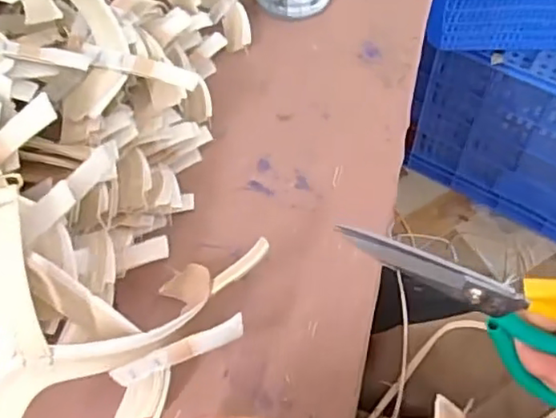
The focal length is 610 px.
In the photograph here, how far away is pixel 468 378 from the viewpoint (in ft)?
1.397

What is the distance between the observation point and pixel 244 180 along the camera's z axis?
0.443 m

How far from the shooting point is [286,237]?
1.371ft

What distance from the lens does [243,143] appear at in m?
0.455

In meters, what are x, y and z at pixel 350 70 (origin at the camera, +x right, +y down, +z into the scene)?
(0.061, -0.115, 0.487)

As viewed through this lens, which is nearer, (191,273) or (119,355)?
(119,355)

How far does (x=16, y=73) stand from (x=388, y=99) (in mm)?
270

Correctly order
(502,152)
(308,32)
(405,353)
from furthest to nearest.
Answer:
(502,152) > (308,32) > (405,353)

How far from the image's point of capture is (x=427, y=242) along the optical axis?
116.9cm

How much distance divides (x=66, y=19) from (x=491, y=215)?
98.2cm

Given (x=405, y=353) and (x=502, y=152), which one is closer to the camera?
(x=405, y=353)

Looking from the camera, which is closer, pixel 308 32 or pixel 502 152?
pixel 308 32

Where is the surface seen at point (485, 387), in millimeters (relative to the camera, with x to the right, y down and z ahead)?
(141, 118, 422)

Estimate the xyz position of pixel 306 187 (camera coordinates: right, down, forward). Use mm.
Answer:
(21, -17, 437)

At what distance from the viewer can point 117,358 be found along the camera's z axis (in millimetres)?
320

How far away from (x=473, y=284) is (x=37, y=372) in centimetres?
21.3

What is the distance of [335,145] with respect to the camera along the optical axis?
451 millimetres

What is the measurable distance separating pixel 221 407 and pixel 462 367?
0.555ft

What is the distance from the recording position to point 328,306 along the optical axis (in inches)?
15.91

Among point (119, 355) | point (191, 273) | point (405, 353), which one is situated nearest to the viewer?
point (119, 355)

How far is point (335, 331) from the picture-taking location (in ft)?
1.305

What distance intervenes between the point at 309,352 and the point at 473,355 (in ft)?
0.400

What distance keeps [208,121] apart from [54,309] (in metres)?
0.184
